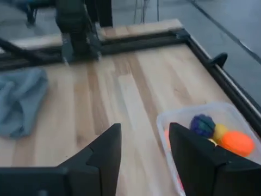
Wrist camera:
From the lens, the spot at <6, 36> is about 236.1 centimetres away.
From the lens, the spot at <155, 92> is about 48.4 centimetres away.
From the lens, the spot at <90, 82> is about 50.9 centimetres away.
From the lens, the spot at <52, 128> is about 41.2 centimetres away.
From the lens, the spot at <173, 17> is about 271.4 centimetres away.
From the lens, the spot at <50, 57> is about 55.3 centimetres away.
